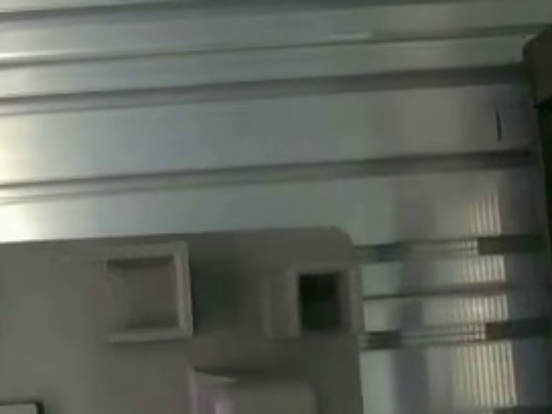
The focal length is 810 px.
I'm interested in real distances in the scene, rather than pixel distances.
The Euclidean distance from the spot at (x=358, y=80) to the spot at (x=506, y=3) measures eight centimetres.
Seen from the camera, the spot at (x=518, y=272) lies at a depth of thirty-nine centimetres.
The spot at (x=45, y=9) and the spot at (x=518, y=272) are twenty-five centimetres apart.
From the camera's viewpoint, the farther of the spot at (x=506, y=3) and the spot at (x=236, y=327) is the spot at (x=506, y=3).
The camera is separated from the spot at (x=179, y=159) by thirty-seven centimetres.
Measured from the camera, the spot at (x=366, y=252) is thirty-eight centimetres away.
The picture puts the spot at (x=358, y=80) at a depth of thirty-nine centimetres.
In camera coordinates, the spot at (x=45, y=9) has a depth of thirty-seven centimetres.
